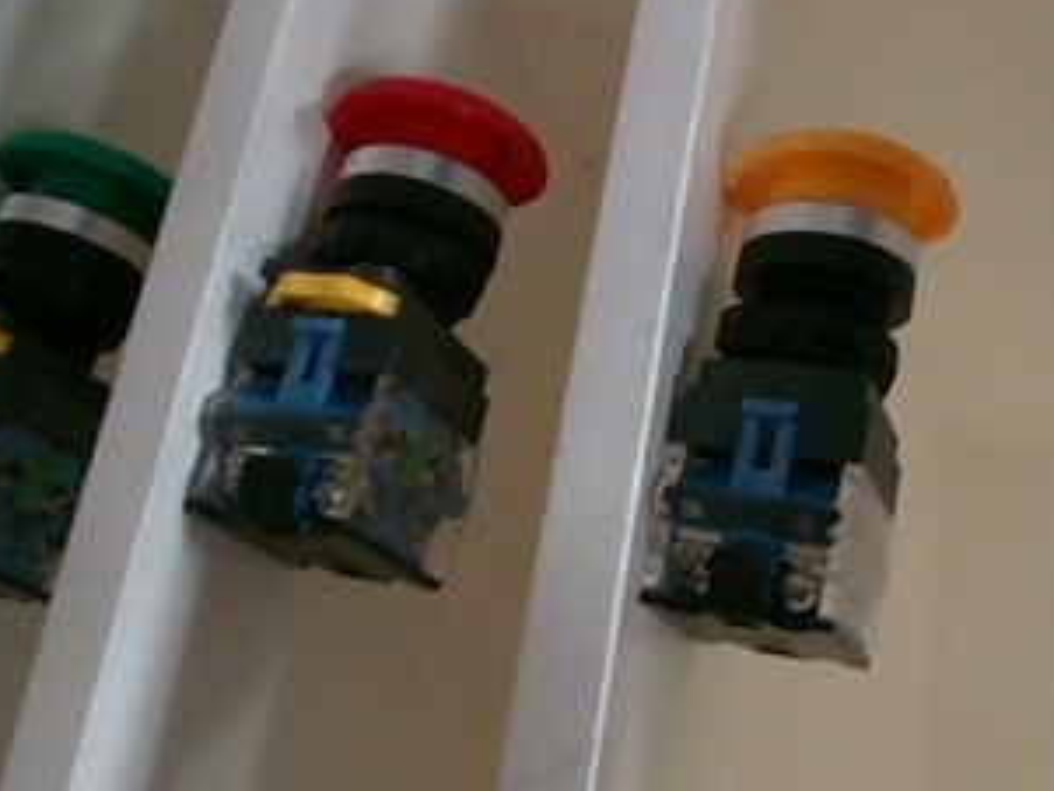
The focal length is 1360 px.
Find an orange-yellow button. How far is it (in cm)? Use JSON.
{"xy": [803, 166], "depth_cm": 20.7}
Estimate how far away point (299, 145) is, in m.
0.217
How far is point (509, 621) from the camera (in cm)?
22.1
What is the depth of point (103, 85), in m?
0.266
